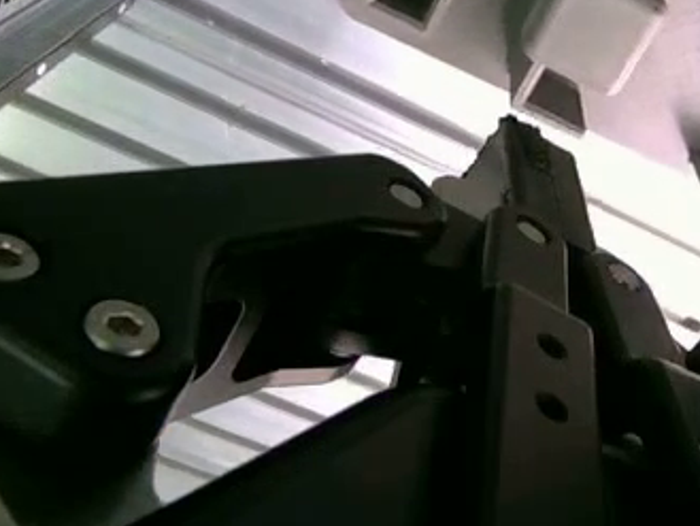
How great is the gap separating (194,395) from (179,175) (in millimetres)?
26

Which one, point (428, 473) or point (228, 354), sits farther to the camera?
point (228, 354)

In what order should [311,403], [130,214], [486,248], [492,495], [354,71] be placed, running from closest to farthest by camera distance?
[492,495]
[130,214]
[486,248]
[354,71]
[311,403]

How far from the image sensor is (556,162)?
15.2cm

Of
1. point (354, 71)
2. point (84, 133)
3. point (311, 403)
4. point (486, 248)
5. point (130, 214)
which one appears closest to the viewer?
point (130, 214)

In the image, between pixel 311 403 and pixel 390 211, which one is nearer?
pixel 390 211

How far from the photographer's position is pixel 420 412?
88mm

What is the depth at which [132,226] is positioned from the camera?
92mm

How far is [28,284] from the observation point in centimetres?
8.1

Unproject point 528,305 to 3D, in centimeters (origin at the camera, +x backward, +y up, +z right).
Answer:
(-10.0, -0.5, 2.1)

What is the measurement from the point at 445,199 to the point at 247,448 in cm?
40.7

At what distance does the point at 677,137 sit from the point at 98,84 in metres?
0.26

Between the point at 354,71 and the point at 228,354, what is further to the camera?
the point at 354,71

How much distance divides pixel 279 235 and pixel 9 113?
13.98 inches

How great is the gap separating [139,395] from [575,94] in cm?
30.6

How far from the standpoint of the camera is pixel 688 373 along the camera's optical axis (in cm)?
10.1

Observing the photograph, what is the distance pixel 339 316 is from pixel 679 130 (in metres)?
0.29

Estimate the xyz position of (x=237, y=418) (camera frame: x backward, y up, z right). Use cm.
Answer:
(-50.5, -9.0, -6.4)

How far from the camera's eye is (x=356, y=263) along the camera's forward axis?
0.372 feet

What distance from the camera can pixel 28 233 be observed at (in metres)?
0.09

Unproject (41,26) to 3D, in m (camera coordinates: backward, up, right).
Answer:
(-0.309, 0.083, -0.108)

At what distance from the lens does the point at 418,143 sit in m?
0.39

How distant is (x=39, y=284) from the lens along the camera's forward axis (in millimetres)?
81
